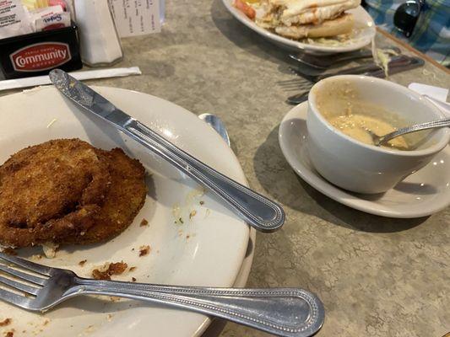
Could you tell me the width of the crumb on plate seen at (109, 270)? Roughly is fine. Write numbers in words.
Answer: one centimetre
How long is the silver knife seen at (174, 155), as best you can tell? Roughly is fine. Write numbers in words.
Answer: twenty centimetres
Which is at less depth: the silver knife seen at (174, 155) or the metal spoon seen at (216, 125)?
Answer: the silver knife
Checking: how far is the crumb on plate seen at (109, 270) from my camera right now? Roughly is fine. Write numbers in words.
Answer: forty-one centimetres
